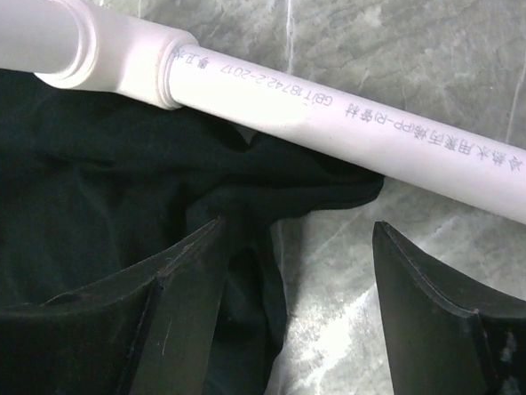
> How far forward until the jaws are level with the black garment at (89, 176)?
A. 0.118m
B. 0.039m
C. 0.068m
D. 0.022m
B.
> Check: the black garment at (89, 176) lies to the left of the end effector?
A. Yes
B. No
A.
